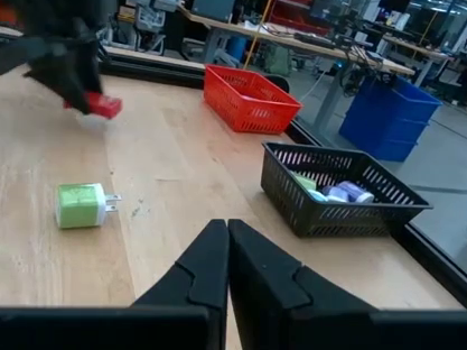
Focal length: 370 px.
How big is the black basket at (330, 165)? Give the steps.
Real size ≈ 16.8 cm
Edges: (262, 187), (423, 199)
Size in pixels = √((423 - 262)² + (199 - 187)²) = 161 px
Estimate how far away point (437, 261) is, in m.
0.354
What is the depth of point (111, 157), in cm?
39.2
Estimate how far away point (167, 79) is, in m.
0.641
